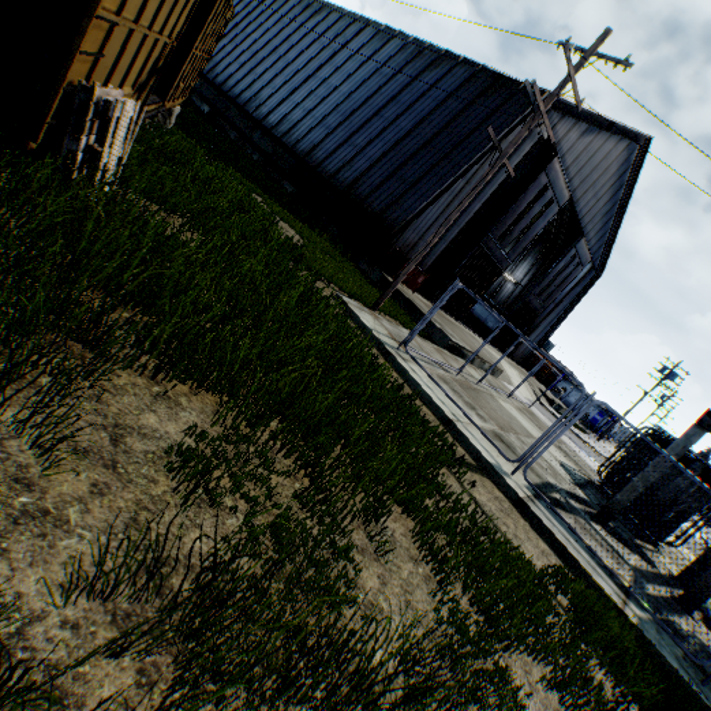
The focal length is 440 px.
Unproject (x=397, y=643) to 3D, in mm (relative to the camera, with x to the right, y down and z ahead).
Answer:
(310, 2035, 3224)

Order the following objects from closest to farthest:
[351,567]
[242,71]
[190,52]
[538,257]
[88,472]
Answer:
[88,472] < [351,567] < [190,52] < [242,71] < [538,257]

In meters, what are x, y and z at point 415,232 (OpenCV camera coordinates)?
(2.95, -6.00, 20.78)

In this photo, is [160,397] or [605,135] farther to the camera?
[605,135]

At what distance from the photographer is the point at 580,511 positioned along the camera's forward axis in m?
10.1

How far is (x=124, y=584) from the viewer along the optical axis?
2.30 m

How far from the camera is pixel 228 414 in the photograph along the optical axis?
4.03 m

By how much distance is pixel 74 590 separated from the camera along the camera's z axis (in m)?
2.05

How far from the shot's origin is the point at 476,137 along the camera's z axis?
19526 millimetres

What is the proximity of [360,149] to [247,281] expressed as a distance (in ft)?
61.8

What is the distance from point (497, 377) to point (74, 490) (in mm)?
21170

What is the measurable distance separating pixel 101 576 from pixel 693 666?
8.68 metres

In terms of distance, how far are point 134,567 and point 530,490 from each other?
7.70 m

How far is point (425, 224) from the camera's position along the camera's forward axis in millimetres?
20743

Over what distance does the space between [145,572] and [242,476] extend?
0.99 meters

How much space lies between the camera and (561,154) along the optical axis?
2297cm

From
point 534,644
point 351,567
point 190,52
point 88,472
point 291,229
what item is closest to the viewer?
point 88,472

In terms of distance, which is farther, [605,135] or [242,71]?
[242,71]

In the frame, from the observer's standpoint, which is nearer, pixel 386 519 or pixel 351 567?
pixel 351 567

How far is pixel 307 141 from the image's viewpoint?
24.6 meters

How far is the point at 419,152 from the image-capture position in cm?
2066

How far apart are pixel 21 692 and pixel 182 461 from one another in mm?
1752

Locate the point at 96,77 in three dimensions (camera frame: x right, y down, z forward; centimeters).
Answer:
(-313, -338, 526)
